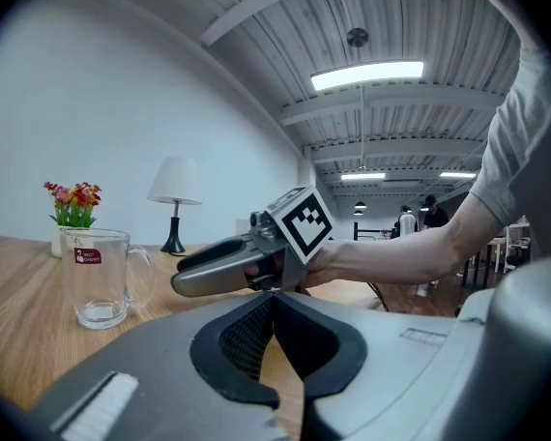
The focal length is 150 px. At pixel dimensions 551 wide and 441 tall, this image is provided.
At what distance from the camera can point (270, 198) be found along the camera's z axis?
1.764 meters

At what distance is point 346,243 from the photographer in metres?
0.195

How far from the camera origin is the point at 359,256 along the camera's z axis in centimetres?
17.9

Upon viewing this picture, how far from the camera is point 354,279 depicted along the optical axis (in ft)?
0.600

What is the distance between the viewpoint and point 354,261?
180mm

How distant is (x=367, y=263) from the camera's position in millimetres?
173

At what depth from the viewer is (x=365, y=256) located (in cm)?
17.6

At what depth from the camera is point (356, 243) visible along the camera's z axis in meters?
0.192
